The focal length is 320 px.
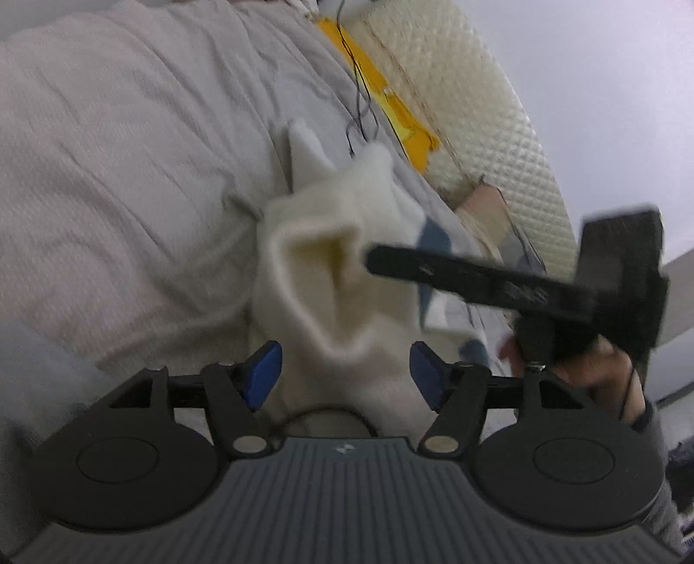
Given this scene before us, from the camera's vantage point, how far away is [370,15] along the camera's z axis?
3.288ft

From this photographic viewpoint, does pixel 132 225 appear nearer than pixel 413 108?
Yes

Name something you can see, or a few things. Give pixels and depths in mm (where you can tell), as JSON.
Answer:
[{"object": "cream knit sweater", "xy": [330, 282]}, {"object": "black cable", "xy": [360, 109]}, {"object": "yellow cloth", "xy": [391, 109]}, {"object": "grey bedsheet", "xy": [109, 174], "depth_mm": 213}]

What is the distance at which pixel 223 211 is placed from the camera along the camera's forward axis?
13.00 inches

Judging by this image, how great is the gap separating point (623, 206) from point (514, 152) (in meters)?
0.764

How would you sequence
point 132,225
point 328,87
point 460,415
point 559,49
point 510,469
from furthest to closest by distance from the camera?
1. point 559,49
2. point 328,87
3. point 132,225
4. point 460,415
5. point 510,469

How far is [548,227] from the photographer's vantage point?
1.349 metres

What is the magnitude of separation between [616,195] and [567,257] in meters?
0.448

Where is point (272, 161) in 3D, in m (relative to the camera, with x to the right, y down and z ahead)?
(-0.105, -0.155, 0.435)

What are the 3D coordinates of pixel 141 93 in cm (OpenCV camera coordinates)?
(-22.1, -19.1, 25.9)

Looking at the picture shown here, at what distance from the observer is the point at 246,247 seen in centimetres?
33.9

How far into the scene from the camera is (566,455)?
0.047m

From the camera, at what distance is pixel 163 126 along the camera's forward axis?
11.15 inches

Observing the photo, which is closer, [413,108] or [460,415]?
[460,415]

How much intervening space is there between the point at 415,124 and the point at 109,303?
1.182 meters

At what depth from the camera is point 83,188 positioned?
0.187 m

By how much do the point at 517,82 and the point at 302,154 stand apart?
3.968 feet

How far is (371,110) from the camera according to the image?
84.4 centimetres
